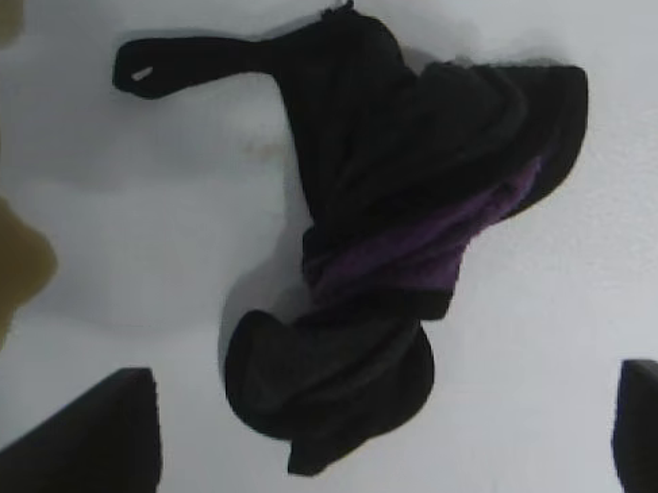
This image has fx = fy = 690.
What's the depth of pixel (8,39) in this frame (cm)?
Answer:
~20.2cm
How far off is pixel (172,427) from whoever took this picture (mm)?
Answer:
~213mm
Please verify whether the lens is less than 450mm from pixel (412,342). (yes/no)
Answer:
yes
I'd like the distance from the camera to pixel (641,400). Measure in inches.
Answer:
~4.2in
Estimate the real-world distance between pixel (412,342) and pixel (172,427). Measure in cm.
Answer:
~8.0cm
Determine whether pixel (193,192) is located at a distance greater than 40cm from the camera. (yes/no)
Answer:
no
